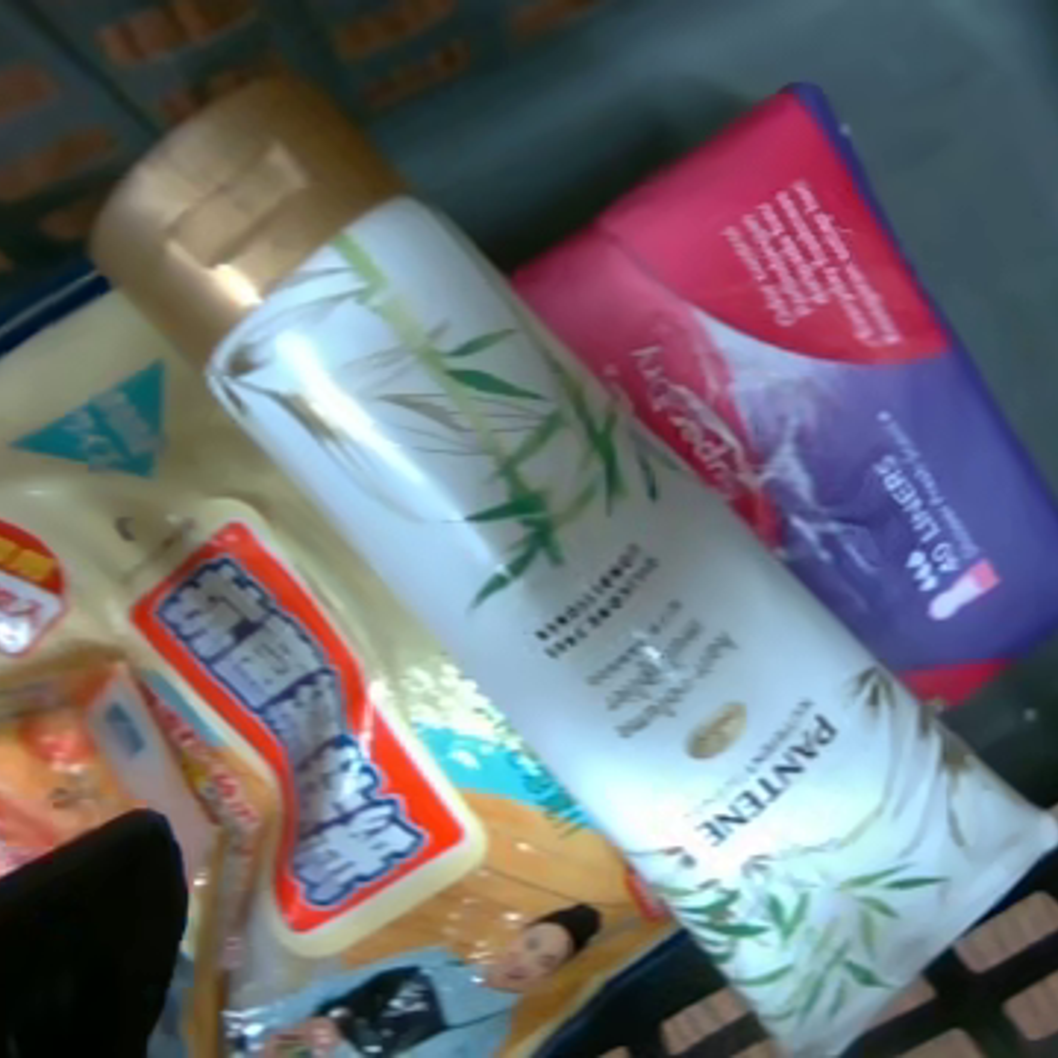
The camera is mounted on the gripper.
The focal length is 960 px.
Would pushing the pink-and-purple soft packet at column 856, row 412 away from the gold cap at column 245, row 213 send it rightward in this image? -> yes
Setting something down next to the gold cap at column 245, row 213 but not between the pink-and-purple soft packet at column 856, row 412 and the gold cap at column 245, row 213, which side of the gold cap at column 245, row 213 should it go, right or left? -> left
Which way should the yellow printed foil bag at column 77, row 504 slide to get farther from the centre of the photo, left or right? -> left
